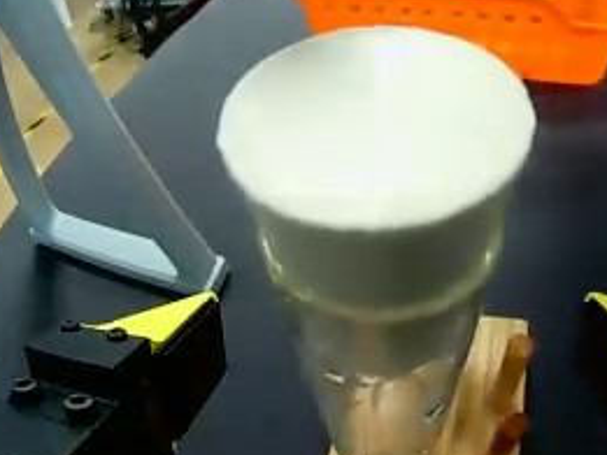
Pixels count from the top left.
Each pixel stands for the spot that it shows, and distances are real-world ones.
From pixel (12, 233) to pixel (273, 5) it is 0.390 meters.
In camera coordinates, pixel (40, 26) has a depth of 0.180 meters.
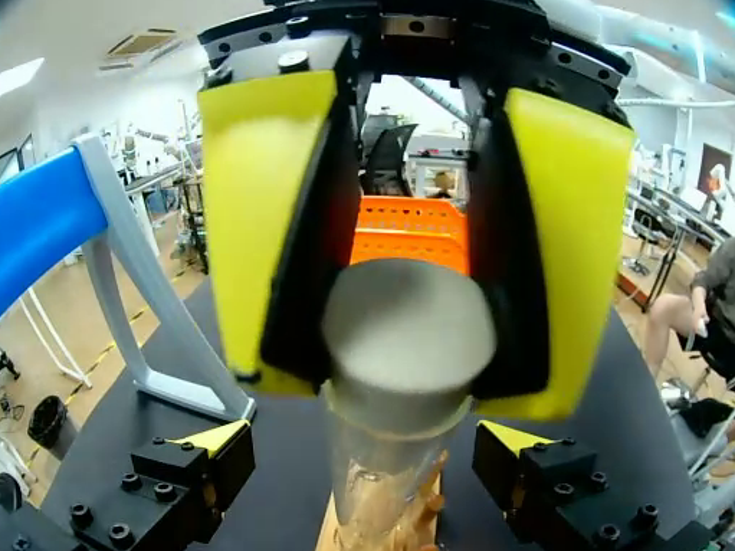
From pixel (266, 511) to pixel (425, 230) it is 0.468 meters.
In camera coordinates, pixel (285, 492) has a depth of 0.189 meters.
